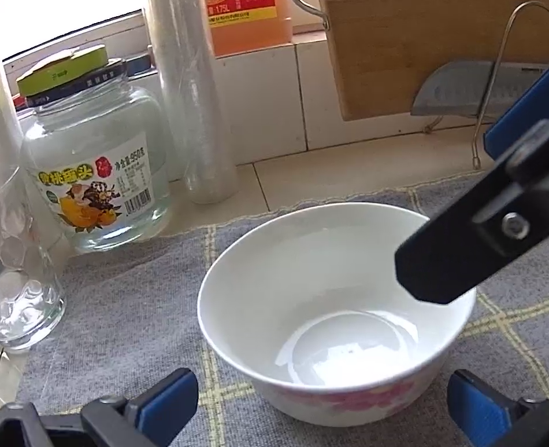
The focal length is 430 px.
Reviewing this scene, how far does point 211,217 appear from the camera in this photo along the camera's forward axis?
1.105ft

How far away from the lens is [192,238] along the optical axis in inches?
11.96

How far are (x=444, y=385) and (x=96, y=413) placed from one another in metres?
0.141

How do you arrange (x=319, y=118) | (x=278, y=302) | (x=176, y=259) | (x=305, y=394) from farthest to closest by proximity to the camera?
(x=319, y=118) → (x=176, y=259) → (x=278, y=302) → (x=305, y=394)

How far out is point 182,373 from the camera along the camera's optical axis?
0.458 ft

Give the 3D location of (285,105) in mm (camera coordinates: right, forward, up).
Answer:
(9, 399, 111)

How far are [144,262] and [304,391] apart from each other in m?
0.195

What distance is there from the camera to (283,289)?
0.206 metres

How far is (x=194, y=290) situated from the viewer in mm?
258

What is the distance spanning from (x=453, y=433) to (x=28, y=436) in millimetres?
149

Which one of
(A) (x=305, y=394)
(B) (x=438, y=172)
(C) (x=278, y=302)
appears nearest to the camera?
(A) (x=305, y=394)

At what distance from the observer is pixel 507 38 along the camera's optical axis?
306mm

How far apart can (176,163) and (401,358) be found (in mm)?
239

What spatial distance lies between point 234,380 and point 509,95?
32.5 centimetres

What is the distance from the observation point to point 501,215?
0.077 metres

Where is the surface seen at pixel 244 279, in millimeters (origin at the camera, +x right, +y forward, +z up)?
(-13, 193, -25)

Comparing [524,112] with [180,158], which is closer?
[524,112]

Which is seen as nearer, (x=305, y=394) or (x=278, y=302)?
(x=305, y=394)

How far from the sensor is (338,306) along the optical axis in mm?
215

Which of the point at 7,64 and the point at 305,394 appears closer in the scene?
the point at 305,394

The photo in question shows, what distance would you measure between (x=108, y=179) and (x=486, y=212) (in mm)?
260

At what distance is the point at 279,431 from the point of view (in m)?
0.164

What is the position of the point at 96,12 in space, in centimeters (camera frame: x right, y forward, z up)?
(-21.9, 44.5, 25.7)
